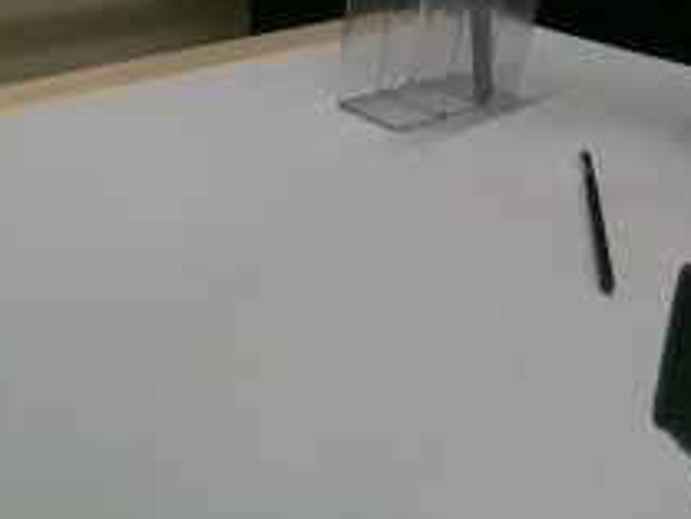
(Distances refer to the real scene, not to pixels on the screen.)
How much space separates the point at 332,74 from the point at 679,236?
266mm

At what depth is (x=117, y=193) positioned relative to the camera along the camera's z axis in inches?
13.76

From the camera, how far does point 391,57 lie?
442mm

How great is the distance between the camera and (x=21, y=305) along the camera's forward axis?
10.46 inches

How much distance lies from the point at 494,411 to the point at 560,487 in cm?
3.3

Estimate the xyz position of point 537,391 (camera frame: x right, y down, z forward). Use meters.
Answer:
(0.066, 0.046, 0.264)

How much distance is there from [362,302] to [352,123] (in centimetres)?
18.9

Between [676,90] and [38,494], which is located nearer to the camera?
[38,494]

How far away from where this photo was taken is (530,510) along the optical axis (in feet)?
0.718

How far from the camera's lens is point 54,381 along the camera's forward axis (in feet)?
0.770

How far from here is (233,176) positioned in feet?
1.236

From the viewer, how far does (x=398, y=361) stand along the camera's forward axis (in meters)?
0.268

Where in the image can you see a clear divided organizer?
[408, 51]

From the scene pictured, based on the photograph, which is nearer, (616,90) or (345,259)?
(345,259)

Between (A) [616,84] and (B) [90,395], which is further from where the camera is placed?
(A) [616,84]

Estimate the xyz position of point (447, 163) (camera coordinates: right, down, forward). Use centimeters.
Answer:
(5.7, -5.5, 42.1)

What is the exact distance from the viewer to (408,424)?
9.51 inches

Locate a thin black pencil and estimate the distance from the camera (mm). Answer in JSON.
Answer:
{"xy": [593, 219], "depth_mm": 370}

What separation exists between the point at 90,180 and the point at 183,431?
0.182 m
